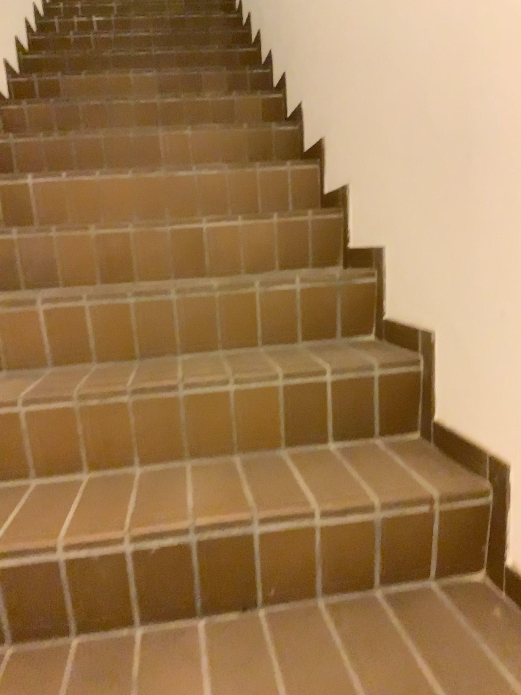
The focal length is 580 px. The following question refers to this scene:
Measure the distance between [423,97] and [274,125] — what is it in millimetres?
1204

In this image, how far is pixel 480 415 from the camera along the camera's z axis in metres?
1.02

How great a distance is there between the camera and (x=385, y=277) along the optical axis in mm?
1529

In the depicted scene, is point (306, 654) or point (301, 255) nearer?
point (306, 654)

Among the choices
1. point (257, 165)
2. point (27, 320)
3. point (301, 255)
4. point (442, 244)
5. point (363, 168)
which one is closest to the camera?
point (442, 244)

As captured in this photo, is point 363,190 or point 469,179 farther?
point 363,190

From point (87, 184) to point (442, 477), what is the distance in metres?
1.54

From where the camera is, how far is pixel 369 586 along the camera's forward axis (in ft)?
3.38

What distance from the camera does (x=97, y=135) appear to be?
229 centimetres

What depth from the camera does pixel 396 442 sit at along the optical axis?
50.3 inches

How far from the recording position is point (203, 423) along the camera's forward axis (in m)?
1.24

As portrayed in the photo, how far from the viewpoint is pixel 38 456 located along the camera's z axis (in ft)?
3.88

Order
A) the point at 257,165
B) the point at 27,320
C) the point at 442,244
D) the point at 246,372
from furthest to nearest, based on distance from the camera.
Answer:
1. the point at 257,165
2. the point at 27,320
3. the point at 246,372
4. the point at 442,244

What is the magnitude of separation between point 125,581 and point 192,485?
0.20m

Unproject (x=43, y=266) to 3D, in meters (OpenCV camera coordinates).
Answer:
(-0.63, -0.22, 1.70)

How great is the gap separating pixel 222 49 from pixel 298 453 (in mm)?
2512

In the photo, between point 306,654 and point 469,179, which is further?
point 469,179

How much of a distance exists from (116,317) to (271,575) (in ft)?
2.47

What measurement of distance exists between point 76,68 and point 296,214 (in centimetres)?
167

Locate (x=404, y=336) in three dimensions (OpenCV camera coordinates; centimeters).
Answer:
(35, -1, 140)

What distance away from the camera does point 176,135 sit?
7.36 feet

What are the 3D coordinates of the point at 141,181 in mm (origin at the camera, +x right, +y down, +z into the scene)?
(-409, -547, 2008)

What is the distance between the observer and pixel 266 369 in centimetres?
127
